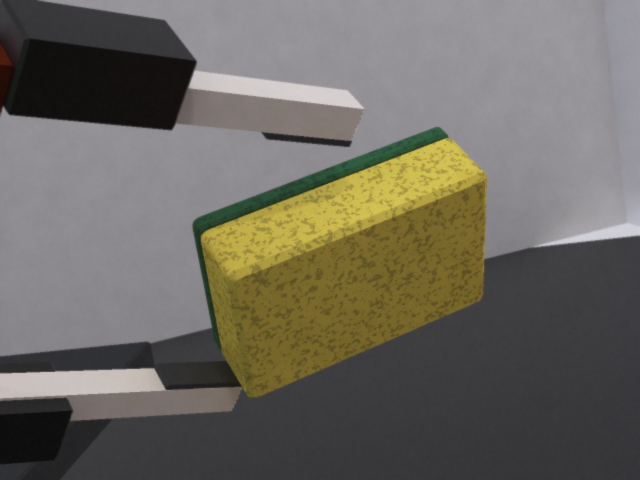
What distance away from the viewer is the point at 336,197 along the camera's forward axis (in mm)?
374

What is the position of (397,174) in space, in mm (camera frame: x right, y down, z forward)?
(25, -21, 380)

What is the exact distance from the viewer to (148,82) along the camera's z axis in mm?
301

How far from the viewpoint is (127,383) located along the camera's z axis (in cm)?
37.9

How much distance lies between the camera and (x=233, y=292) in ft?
1.17

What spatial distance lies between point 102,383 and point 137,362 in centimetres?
63.7

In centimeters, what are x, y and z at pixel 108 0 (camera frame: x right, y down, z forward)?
(-67.5, -76.4, 378.0)

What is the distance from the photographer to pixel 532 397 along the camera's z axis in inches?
118.01

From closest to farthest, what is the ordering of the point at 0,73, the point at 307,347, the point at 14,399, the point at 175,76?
the point at 0,73 → the point at 175,76 → the point at 14,399 → the point at 307,347

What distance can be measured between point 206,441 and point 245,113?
2.80 m

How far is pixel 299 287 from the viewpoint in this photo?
368mm

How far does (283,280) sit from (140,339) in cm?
369.5

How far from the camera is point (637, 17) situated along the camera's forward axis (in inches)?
164.35

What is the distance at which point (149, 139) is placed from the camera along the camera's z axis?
3.90 metres

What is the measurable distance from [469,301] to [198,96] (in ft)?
0.46

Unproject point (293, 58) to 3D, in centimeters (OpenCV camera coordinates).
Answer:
(-9.0, -61.4, 400.9)

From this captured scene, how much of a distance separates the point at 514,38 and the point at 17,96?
4109mm

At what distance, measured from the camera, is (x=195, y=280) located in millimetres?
4024

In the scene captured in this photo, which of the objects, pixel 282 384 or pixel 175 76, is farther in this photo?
pixel 282 384

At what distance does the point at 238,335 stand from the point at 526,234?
4.12m

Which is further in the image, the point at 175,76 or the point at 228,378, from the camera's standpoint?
the point at 228,378

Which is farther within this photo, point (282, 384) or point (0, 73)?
point (282, 384)

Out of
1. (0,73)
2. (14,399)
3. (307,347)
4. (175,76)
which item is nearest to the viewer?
(0,73)
